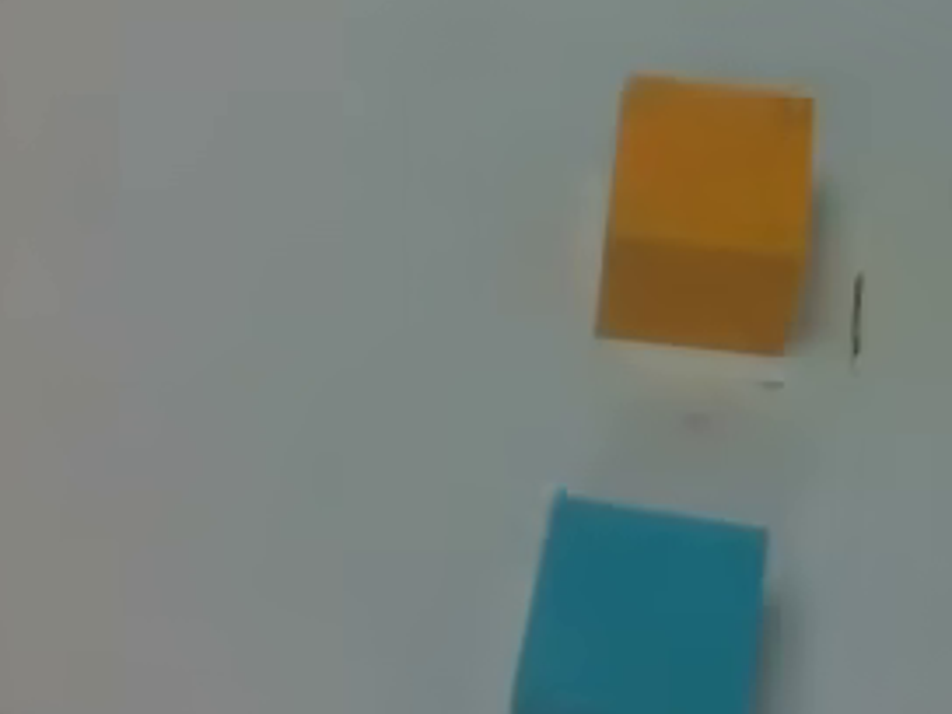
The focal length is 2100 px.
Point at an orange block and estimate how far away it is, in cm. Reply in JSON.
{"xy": [708, 232], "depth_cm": 41.3}
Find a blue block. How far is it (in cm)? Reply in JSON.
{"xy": [638, 663], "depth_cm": 36.8}
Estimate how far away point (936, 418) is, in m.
0.44
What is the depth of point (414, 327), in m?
0.43
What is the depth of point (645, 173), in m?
0.42
